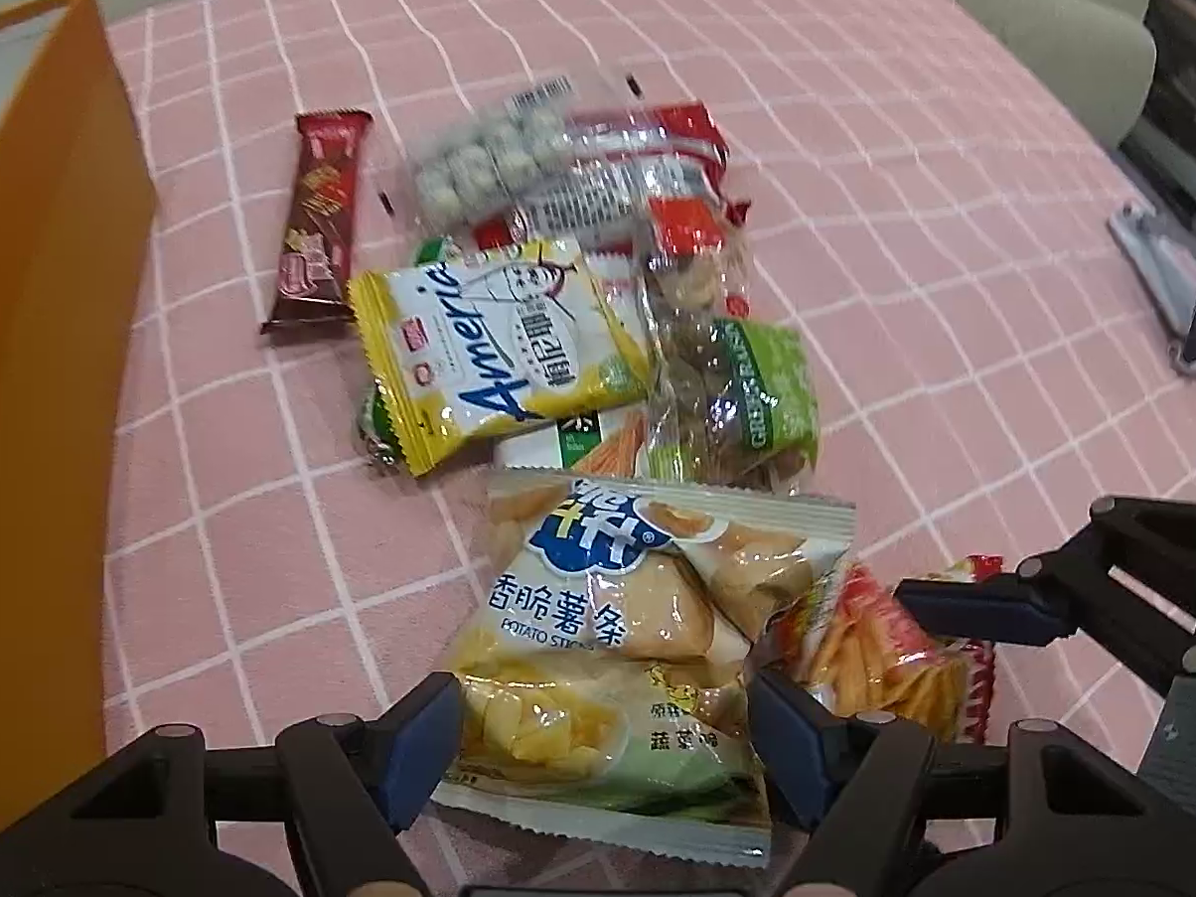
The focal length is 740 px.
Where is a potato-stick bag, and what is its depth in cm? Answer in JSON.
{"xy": [598, 664], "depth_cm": 16.4}
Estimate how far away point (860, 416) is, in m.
0.268
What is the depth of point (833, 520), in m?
0.178
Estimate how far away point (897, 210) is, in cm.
33.0
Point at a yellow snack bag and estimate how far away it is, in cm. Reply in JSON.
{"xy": [499, 341], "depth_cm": 22.6}
